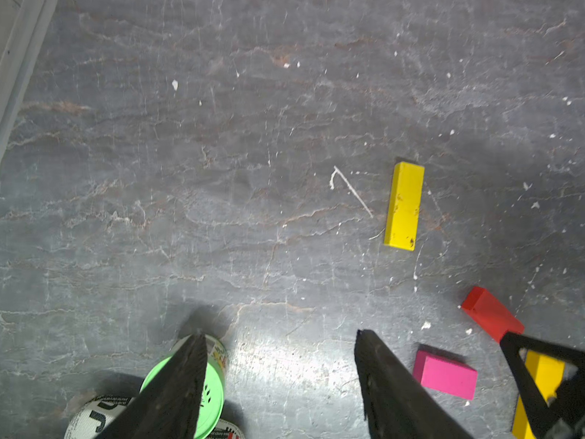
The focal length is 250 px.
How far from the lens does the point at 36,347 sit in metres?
0.232

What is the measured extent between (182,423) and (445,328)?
297 millimetres

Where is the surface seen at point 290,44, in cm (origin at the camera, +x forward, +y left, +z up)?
(28.8, 0.4, 19.6)

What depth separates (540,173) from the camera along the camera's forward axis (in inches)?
12.47

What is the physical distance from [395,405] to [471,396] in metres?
0.285

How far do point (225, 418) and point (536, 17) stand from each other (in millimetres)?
597

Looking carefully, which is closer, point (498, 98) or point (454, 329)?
point (454, 329)

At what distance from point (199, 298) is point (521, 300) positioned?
0.365 meters

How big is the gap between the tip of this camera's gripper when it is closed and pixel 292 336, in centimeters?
18.1

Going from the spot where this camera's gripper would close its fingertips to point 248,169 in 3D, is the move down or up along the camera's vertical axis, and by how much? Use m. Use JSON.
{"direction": "up", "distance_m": 0.100}

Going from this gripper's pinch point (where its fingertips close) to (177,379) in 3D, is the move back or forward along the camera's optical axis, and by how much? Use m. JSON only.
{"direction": "back", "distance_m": 0.026}

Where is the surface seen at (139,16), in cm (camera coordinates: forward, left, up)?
(26.8, 17.7, 22.0)

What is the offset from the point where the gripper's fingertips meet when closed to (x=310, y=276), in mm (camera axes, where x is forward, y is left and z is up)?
(174, -23, -10)

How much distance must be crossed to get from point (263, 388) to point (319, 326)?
82mm

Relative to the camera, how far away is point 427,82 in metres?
0.307

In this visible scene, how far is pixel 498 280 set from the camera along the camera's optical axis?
0.298 m

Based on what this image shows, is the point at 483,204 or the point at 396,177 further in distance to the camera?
the point at 483,204

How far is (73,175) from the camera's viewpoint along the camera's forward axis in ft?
0.809

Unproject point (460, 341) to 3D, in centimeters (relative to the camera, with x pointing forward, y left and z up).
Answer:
(28.8, -18.7, -12.8)

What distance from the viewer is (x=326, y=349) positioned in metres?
0.268

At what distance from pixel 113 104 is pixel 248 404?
331 millimetres

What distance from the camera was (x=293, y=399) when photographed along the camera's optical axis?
260mm

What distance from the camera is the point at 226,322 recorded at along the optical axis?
25.7cm

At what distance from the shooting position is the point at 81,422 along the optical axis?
205 mm

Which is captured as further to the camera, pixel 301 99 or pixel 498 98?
pixel 498 98
